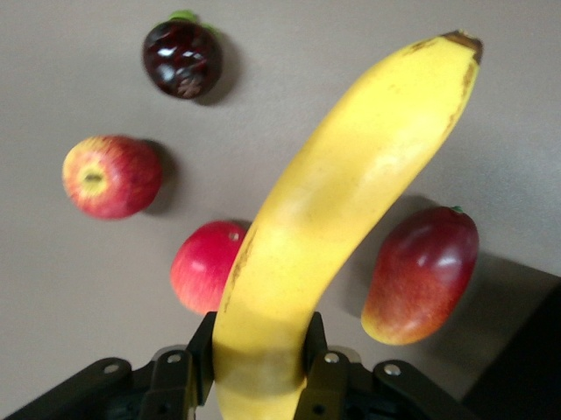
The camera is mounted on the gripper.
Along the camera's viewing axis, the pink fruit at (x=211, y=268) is 25.8 centimeters out.
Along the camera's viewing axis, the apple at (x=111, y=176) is 27.0 centimeters out.
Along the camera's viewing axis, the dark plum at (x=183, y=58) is 24.9 centimeters out.
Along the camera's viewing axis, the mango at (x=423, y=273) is 23.6 centimeters out.
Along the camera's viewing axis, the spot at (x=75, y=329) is 39.2 centimeters out.
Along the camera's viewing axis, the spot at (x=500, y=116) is 25.6 centimeters out.
